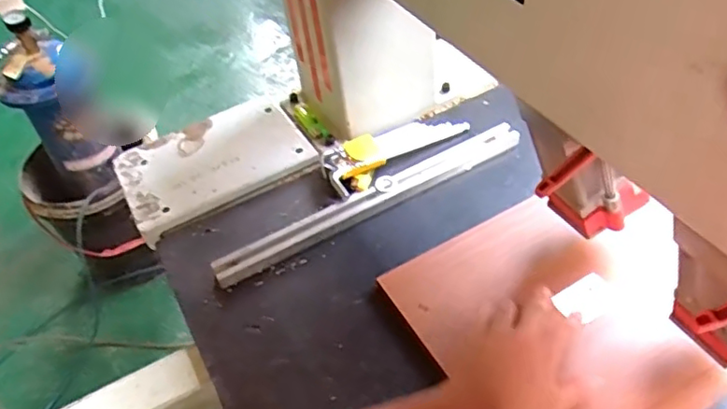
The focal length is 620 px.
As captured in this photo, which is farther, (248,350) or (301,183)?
(301,183)

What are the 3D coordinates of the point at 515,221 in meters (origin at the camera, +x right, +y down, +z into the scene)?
(0.174, 0.020, 0.711)

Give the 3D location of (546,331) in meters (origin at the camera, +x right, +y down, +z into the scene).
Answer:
(0.166, 0.115, 0.564)

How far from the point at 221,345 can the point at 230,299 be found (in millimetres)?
59

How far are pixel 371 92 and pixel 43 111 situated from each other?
970 millimetres

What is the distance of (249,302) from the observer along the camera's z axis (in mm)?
723

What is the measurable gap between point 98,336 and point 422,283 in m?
1.380

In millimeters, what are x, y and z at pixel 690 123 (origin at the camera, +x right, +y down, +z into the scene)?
(162, -40, 307)

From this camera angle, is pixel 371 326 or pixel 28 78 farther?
pixel 28 78

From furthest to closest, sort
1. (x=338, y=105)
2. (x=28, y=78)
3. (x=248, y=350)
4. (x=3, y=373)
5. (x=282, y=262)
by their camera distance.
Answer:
(x=3, y=373)
(x=28, y=78)
(x=338, y=105)
(x=282, y=262)
(x=248, y=350)

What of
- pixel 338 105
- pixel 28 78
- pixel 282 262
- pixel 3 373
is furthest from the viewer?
pixel 3 373

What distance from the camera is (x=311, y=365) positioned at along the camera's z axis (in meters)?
0.668

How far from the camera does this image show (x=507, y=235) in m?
0.702

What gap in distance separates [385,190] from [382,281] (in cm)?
14.7

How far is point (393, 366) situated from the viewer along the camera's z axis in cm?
66.1

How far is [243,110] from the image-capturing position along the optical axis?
93.4 cm

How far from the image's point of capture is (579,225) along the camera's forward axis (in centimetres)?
61.9

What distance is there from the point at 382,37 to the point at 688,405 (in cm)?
52.8

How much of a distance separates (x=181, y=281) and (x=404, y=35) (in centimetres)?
42.0

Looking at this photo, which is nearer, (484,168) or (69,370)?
(484,168)

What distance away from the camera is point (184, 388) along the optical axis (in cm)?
69.5

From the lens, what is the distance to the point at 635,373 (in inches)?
23.06

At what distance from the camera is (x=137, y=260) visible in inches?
69.92
